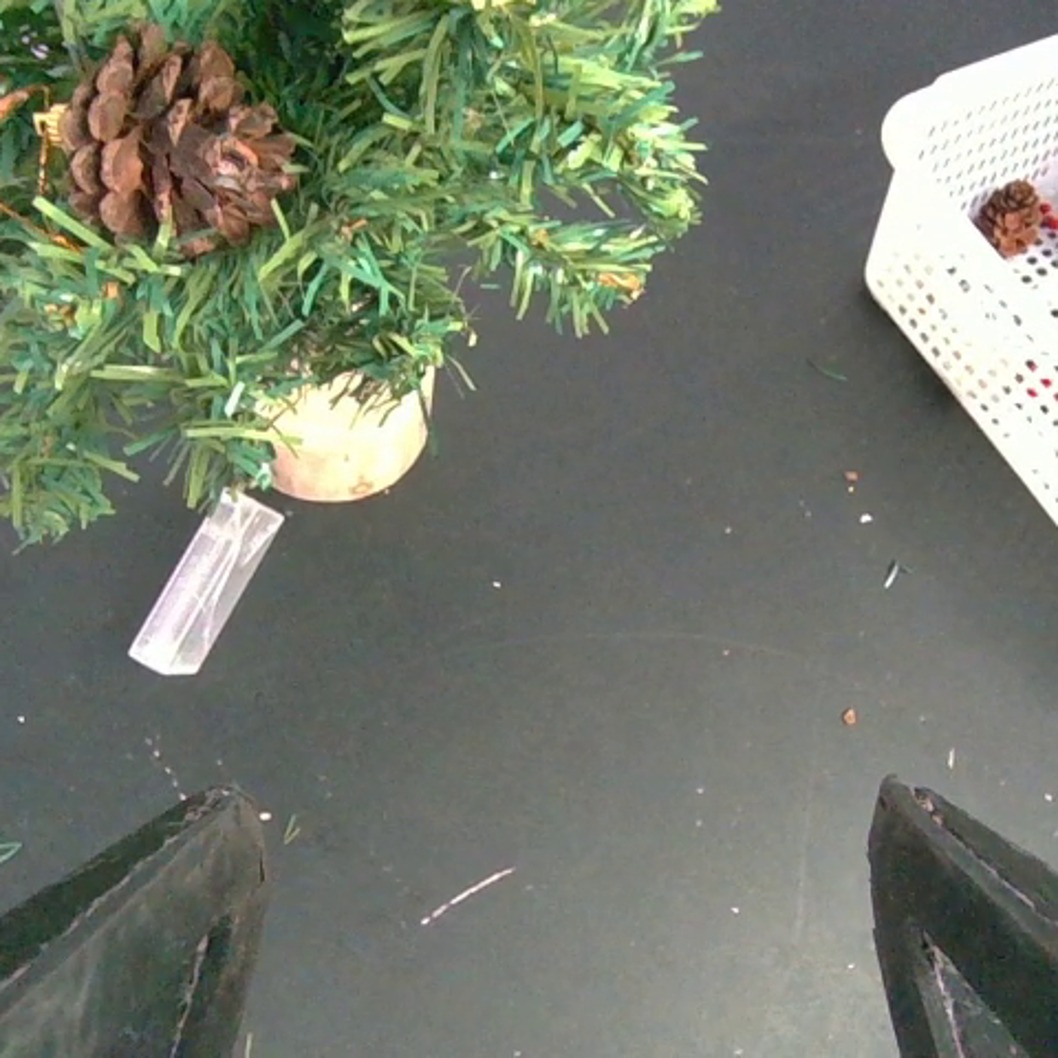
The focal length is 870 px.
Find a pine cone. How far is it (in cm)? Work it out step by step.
Pixel: (159, 137)
Opposite edges: (129, 235), (228, 61)
Size in pixels = sqrt((228 - 129)^2 + (235 - 61)^2) = 200 px
Physical size: about 4.0 cm
Depth = focal length * physical size / size in pixels = 870 * 4.0 / 200 = 17.4 cm
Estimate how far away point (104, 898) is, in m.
0.066
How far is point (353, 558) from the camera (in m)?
0.394
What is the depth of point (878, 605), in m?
0.439
